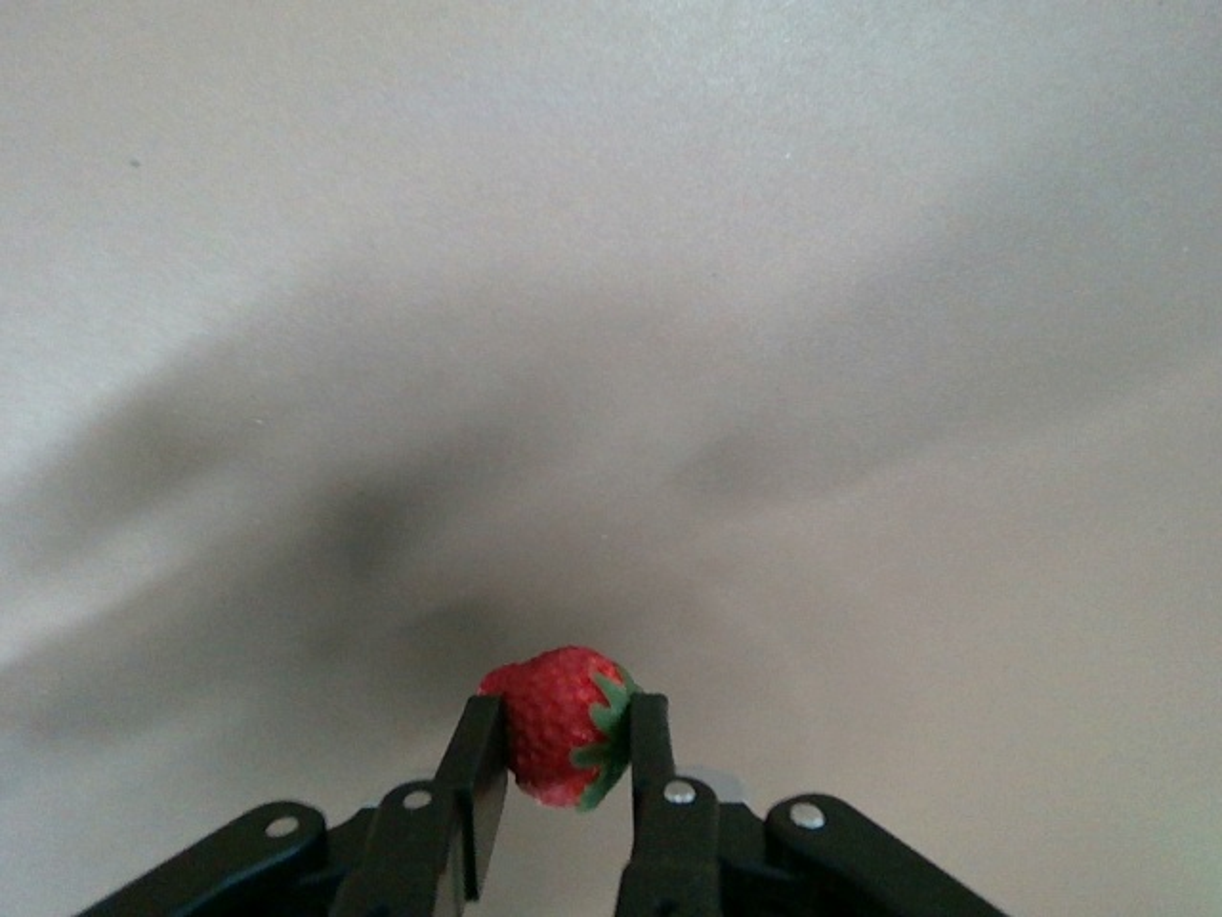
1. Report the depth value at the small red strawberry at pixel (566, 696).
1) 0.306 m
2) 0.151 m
2
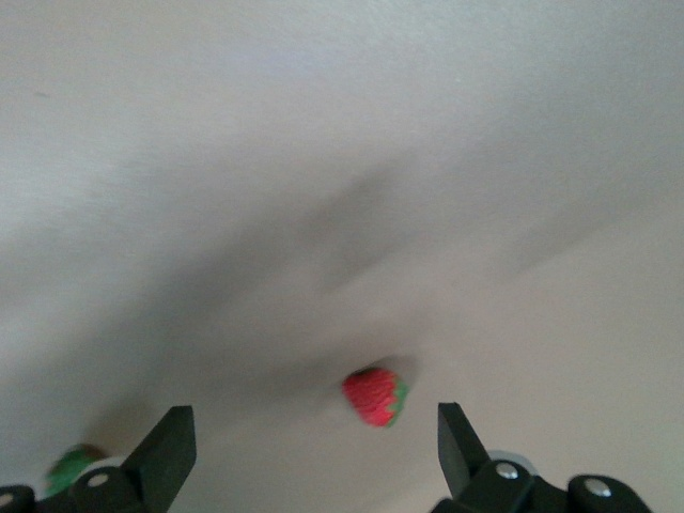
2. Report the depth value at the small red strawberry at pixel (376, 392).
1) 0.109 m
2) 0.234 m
2
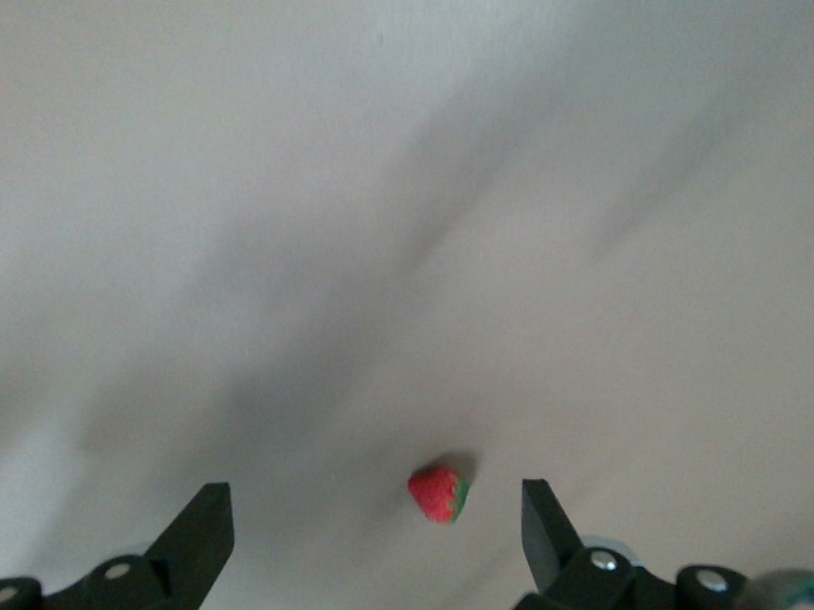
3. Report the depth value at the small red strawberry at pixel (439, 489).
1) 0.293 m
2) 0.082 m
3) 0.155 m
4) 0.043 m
1
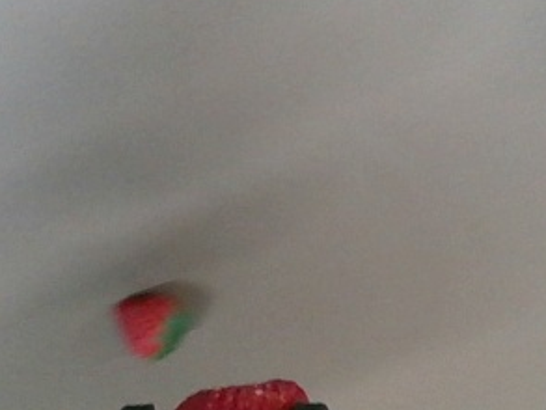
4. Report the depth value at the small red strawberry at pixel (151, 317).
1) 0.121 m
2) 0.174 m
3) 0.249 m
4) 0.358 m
4
